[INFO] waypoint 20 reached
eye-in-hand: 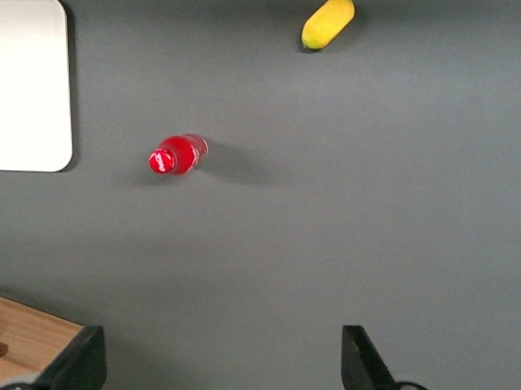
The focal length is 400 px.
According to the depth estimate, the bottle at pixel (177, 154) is 18.6 in from the camera.
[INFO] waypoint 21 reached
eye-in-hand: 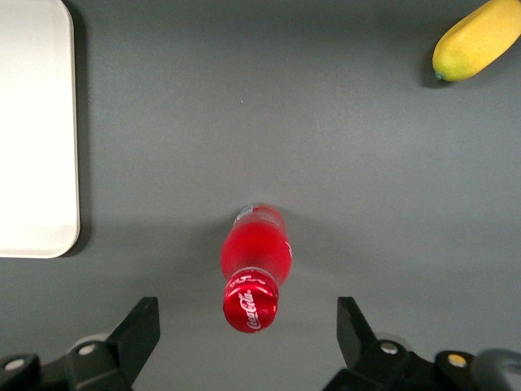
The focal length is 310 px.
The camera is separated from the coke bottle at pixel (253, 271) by 6.4 in.
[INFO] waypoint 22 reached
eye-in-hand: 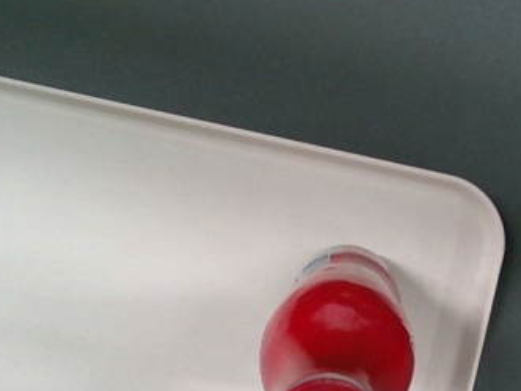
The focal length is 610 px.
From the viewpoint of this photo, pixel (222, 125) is 13.5 in away.
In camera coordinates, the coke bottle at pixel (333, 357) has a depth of 6.2 in.
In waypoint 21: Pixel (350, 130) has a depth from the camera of 12.7 in.
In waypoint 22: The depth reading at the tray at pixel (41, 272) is 14.0 in.
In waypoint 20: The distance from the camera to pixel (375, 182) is 25.1 in.
